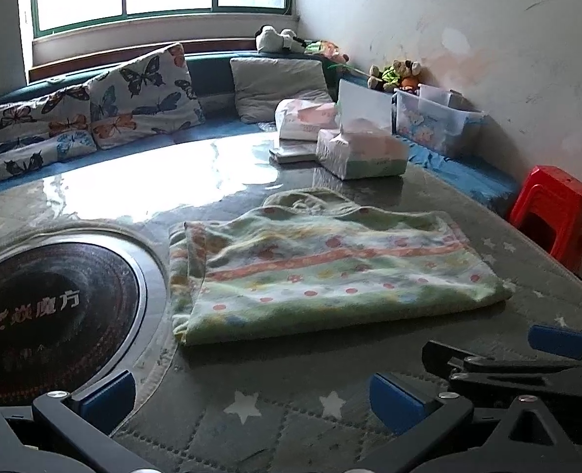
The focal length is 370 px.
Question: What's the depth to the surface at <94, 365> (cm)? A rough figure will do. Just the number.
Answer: 23

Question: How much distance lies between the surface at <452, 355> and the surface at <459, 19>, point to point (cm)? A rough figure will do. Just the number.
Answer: 208

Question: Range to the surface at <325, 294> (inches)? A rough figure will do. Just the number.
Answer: 11

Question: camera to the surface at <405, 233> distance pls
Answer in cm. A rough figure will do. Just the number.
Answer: 38

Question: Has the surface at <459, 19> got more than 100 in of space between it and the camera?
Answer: No.

